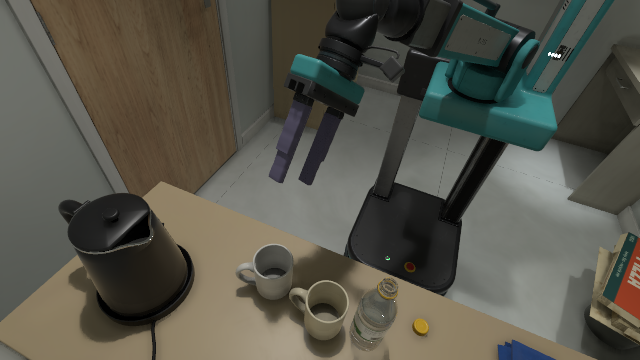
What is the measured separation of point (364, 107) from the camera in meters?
2.71

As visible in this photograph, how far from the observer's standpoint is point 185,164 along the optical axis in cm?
171.8

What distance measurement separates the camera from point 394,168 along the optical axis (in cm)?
146.2

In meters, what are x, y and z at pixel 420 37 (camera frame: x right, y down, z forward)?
(0.166, -0.236, 0.525)

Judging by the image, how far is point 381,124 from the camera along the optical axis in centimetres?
255.4

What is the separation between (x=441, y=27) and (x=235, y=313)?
66.1cm

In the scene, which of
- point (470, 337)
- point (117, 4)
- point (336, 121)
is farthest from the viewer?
point (117, 4)

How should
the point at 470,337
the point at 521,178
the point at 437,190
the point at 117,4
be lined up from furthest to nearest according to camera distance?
the point at 521,178 > the point at 437,190 > the point at 117,4 > the point at 470,337

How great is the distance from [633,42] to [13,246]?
11.077 ft

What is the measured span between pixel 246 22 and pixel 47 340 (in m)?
1.70

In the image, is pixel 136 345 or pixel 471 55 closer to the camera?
pixel 136 345

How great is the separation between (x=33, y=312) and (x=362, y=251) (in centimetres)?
107.1

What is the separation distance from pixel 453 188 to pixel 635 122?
3.674 ft

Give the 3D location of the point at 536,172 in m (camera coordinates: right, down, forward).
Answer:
(1.560, -0.054, 2.285)

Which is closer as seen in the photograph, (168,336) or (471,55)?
(168,336)

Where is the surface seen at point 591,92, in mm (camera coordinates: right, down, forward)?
(1965, -633, 2296)

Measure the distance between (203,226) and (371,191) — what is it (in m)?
1.02

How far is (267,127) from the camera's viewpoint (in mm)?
2405

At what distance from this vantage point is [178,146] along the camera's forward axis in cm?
161.8

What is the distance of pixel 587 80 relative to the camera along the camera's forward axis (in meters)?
2.27

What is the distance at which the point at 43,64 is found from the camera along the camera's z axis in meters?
0.93

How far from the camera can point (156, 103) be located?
4.566 ft

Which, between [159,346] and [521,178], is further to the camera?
[521,178]
